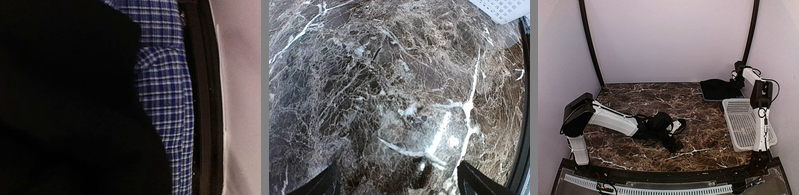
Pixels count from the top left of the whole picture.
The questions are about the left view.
**Say whether the blue-and-white checked shirt @ (163, 85) sits closer to the lens than the spot at pixel (238, 93) does.
Options: No | Yes**
Yes

**Could you tell me how far apart the spot at pixel (238, 93) and the blue-and-white checked shirt @ (163, 85) really are?
Options: 62mm | 116mm**
116mm

**Depth reading at the spot at pixel (216, 69)?
Options: 375mm | 662mm | 213mm | 120mm**
213mm

